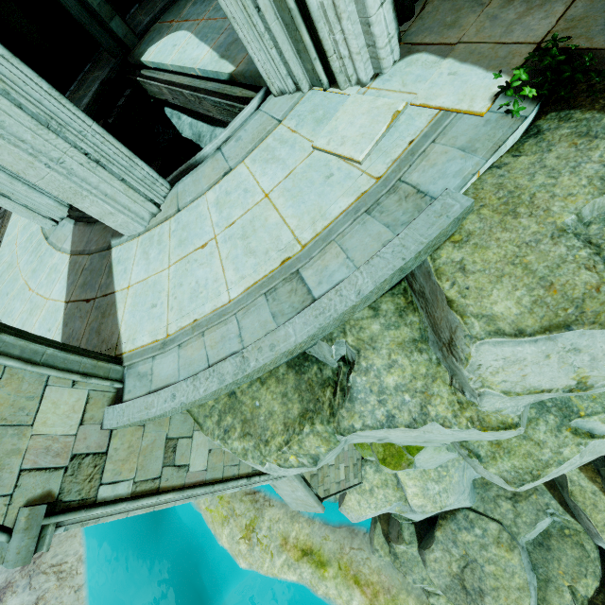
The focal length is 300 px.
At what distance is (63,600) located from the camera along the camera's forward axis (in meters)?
20.9

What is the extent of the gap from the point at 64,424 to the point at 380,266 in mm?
3644

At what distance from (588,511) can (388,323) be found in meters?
9.45

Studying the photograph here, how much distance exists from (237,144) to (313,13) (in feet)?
6.16

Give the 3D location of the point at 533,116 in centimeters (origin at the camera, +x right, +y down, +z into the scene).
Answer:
(199, -160, 260)

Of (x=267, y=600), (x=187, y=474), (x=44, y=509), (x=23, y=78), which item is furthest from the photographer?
(x=267, y=600)

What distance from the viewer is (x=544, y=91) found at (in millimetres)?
2506

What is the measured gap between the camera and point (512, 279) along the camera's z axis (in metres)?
2.28

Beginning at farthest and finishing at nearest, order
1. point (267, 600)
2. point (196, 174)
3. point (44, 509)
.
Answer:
point (267, 600), point (196, 174), point (44, 509)

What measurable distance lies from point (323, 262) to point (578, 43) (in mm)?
2776

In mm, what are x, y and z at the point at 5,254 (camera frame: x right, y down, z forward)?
(-7755, -1245, 7891)

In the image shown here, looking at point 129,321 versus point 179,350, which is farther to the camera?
point 129,321

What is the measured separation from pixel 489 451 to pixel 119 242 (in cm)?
614

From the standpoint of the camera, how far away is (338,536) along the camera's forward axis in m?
15.1

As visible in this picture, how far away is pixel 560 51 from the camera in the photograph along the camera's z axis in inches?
103

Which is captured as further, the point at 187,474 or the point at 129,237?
the point at 129,237

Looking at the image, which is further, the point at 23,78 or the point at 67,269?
the point at 67,269

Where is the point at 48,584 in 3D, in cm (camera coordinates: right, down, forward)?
(-1791, 1991, 2134)

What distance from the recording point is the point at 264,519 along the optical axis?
16.9m

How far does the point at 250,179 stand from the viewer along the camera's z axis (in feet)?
13.3

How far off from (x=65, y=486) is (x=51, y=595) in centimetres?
2975

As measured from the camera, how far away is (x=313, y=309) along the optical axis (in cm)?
274

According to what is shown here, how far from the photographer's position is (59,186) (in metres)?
4.03
